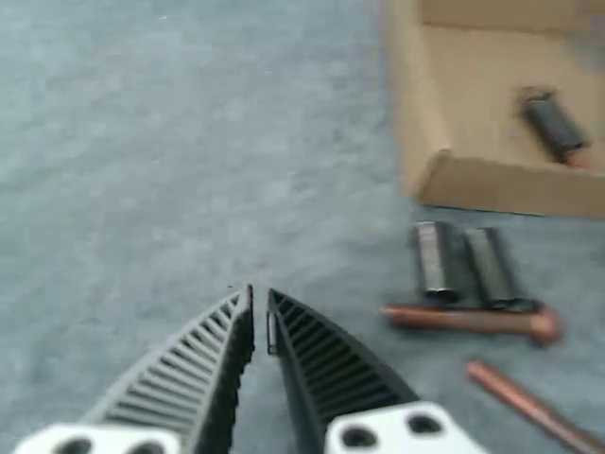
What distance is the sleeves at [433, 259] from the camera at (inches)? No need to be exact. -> The depth is 7 in.
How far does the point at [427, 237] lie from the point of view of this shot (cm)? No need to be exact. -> It's roughly 18 cm from the lens.
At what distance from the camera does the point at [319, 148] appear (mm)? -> Approximately 222 mm.
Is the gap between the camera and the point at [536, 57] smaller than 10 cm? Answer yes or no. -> No.
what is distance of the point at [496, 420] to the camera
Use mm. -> Somewhere near 166 mm.
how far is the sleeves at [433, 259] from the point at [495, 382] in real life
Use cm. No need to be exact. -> It comes to 5 cm.
